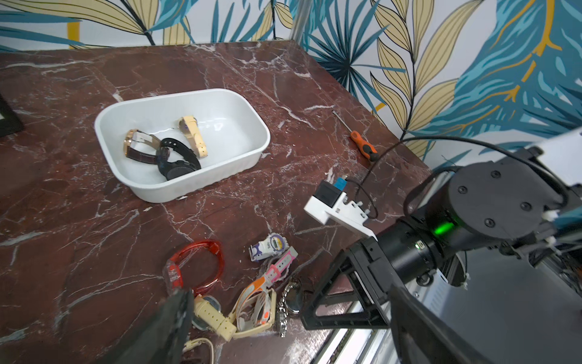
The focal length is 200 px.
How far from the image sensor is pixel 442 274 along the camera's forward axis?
425mm

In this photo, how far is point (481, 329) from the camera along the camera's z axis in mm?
384

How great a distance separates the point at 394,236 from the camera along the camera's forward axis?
23.1 centimetres

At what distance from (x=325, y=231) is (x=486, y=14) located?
23.87 inches

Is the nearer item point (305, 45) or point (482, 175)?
point (482, 175)

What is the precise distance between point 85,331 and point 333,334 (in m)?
0.309

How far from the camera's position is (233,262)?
31.2 centimetres

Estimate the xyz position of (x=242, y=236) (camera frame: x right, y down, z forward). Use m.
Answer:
(-0.080, 0.085, 0.337)

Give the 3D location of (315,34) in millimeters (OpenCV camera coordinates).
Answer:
(96, -537, 796)

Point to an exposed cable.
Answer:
(447, 137)

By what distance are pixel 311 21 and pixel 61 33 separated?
724 millimetres

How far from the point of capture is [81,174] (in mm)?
307

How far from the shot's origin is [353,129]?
0.616m

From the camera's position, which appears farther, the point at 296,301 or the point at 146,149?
the point at 146,149

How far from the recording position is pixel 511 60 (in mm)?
475

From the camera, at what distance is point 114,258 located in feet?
0.876

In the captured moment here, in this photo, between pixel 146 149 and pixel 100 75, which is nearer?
pixel 146 149

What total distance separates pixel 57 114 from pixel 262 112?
371 mm
